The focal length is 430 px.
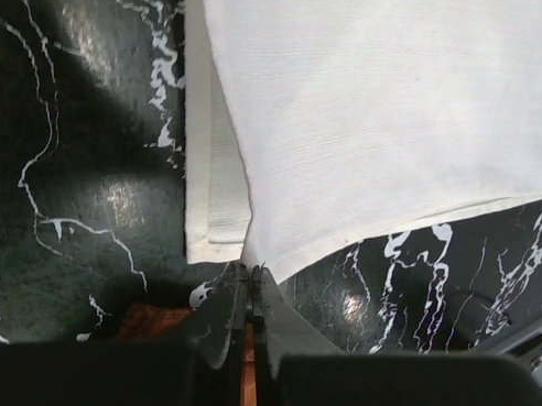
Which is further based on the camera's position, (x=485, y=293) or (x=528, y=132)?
(x=485, y=293)

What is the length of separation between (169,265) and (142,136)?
6.2 cm

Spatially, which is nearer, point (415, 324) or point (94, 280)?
point (94, 280)

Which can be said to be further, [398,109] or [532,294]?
[532,294]

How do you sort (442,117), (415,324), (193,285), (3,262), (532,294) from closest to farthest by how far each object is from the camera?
(3,262) < (193,285) < (442,117) < (415,324) < (532,294)

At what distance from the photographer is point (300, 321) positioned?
93 mm

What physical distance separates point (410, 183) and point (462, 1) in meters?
0.093

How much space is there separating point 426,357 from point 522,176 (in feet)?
1.009

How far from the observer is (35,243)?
157mm

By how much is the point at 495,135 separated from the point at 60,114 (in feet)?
0.785

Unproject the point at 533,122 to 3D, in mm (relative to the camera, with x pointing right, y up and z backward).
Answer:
(167, 51, -278)

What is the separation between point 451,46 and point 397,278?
5.97 inches

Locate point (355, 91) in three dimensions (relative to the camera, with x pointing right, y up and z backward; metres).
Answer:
(0.038, 0.051, -0.199)

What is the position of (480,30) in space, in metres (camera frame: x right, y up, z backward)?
(0.106, 0.088, -0.222)

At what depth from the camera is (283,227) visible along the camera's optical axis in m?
0.210

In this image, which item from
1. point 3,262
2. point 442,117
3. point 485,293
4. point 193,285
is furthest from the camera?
point 485,293

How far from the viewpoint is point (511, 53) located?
242 mm

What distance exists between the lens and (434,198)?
0.262 m

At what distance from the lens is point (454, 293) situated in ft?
1.148

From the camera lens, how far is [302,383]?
0.033m

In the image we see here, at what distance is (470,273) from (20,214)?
325 millimetres

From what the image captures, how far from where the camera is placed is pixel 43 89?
0.136m

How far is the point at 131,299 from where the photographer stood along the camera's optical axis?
0.624ft
